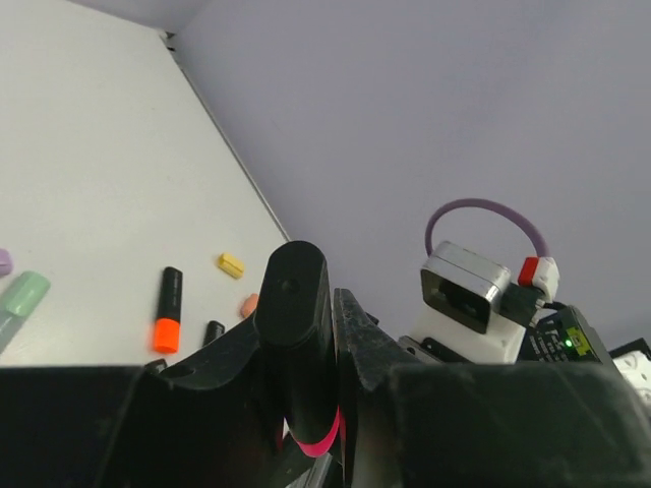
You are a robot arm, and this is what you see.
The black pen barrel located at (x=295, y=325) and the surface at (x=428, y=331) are 17.7 centimeters apart.
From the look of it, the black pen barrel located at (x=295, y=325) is 7.6 centimeters from the camera.
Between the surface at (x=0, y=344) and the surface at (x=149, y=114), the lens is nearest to the surface at (x=0, y=344).
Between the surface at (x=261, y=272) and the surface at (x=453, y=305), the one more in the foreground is the surface at (x=453, y=305).
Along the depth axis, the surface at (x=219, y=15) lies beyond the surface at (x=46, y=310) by 39.9 centimeters.
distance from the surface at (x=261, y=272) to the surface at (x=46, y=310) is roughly 33.2 centimeters
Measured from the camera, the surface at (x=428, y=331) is 23.7 centimeters away.
